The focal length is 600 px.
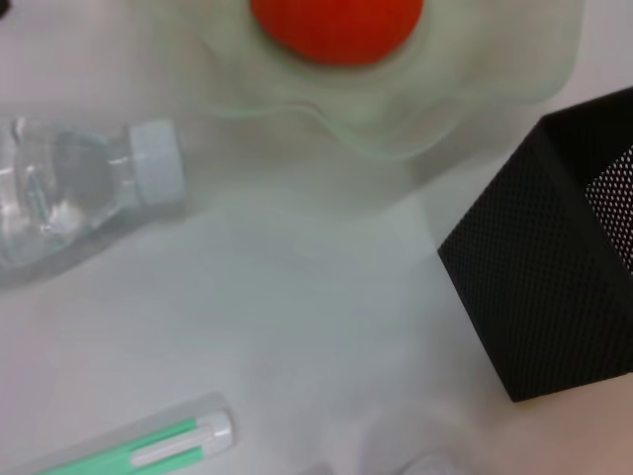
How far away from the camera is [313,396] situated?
0.237 metres

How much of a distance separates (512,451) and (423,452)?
0.035 m

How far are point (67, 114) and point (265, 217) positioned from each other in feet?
0.340

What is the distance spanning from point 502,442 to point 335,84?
17.6 centimetres

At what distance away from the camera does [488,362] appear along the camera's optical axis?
246mm

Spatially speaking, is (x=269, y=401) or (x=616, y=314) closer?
(x=616, y=314)

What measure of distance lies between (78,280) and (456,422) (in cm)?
16.3

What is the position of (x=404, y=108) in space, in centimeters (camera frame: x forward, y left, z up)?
(28.7, -3.9, 6.3)

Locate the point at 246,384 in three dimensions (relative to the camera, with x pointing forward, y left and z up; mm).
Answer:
(237, 30, -57)

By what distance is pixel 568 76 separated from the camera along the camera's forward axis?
302 mm

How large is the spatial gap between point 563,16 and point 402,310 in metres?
0.174

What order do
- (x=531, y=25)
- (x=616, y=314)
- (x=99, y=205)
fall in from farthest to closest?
1. (x=531, y=25)
2. (x=99, y=205)
3. (x=616, y=314)

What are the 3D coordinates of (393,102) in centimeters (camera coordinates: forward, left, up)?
(28.9, -3.4, 6.6)

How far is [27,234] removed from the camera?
254mm

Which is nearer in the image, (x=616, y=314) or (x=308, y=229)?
(x=616, y=314)

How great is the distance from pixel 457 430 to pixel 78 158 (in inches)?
7.56

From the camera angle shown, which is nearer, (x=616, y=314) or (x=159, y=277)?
(x=616, y=314)

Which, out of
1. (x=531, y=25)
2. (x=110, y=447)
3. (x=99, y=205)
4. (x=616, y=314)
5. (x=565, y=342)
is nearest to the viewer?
(x=616, y=314)

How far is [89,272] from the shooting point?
0.250 metres

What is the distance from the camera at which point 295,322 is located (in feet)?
0.813

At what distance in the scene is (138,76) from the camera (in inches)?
11.31

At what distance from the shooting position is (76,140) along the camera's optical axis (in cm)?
24.9

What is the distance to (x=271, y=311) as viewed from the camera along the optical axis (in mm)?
249
